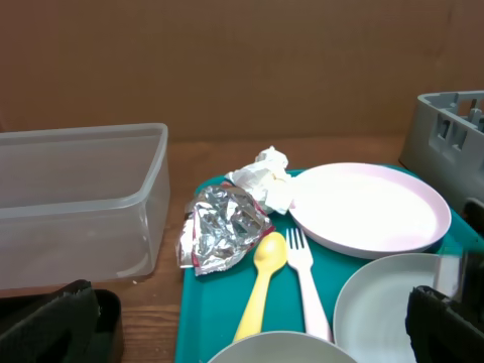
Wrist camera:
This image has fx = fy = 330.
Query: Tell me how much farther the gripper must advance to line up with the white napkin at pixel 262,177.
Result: 10.7 in
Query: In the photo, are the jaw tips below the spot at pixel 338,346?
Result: No
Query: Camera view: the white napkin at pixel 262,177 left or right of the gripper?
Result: Right
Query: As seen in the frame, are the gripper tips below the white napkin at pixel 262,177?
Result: Yes
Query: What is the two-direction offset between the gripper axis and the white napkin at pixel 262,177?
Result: 0.4 in to the right; 3.5 in down
